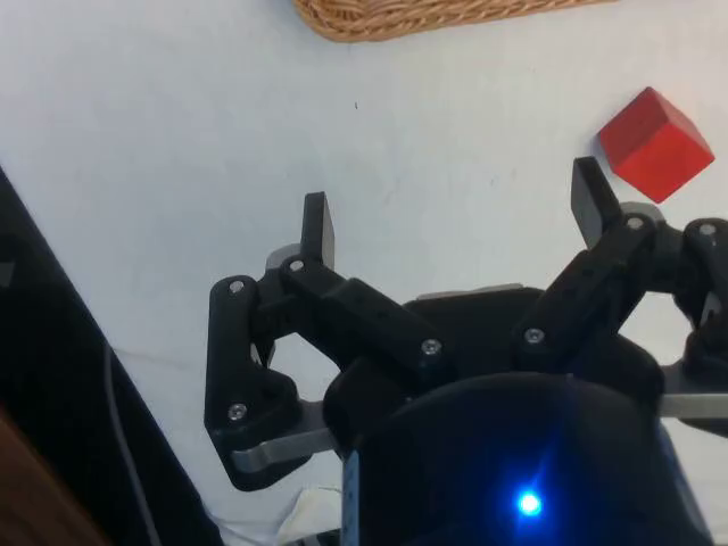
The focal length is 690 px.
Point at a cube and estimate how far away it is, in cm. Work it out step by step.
Location: (656, 143)
Edges: (619, 111), (685, 183)
Size in pixels = √((685 - 619)² + (183 - 111)²) = 98 px
Physical size ≈ 6.8 cm
Distance from the camera = focal length · physical size / size in pixels = 690 · 6.8 / 98 = 47.9 cm
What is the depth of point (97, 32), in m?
0.467
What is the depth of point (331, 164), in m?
0.534
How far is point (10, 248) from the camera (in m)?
1.621
